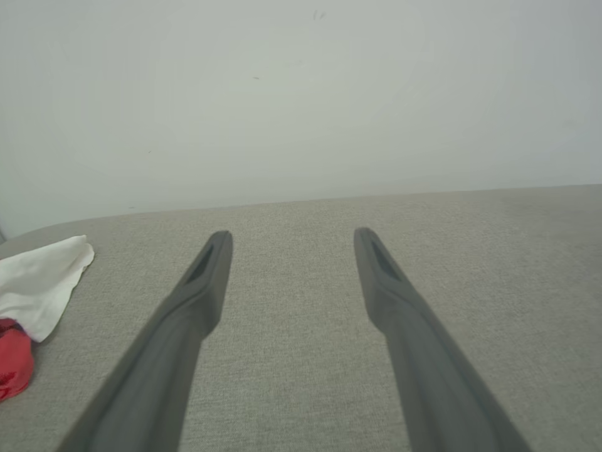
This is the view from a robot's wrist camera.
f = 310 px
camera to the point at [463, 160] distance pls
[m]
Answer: approx. 0.630 metres
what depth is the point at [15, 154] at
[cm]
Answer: approx. 54.7 centimetres
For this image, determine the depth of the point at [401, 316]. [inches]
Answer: approx. 2.8 inches
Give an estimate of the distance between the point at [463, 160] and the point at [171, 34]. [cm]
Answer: approx. 59.0 centimetres
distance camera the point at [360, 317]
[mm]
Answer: approx. 256 millimetres
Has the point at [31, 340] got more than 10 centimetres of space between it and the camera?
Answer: yes
